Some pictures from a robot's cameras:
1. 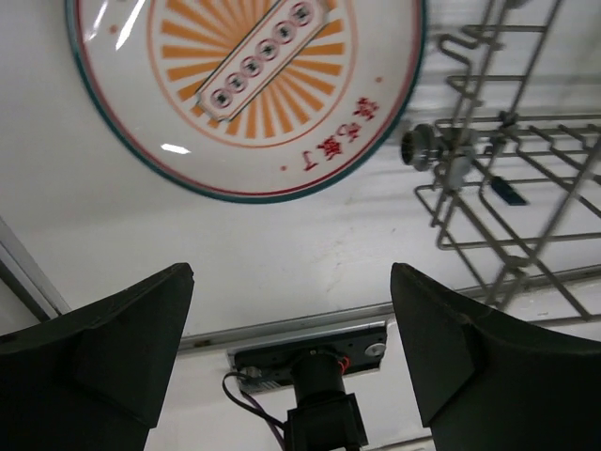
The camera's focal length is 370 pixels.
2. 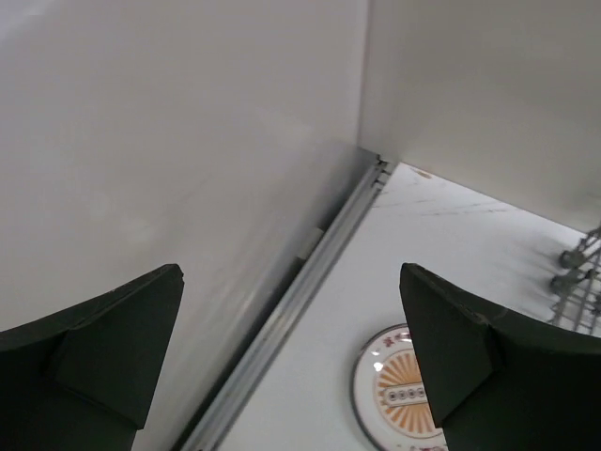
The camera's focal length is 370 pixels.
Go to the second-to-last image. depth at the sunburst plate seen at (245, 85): 23.4 cm
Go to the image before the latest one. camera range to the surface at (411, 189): 33.4 cm
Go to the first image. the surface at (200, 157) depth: 25.6 cm
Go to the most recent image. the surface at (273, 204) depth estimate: 54.5 cm
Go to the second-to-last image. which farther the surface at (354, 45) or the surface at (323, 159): The surface at (323, 159)
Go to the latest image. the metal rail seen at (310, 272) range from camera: 70.5 cm
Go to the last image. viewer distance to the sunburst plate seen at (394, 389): 55.2 cm
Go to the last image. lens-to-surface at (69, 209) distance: 24.7 cm
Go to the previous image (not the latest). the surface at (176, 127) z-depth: 24.3 cm
